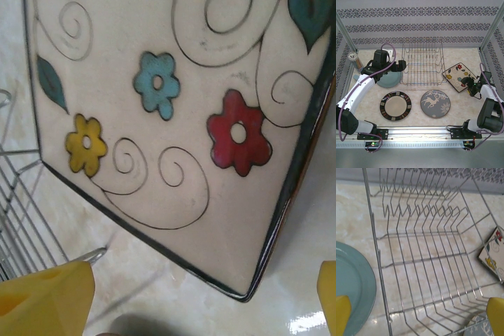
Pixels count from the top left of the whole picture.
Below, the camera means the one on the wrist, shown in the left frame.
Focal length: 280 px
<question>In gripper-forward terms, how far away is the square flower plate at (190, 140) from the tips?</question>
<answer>7.3 centimetres from the fingertips.</answer>
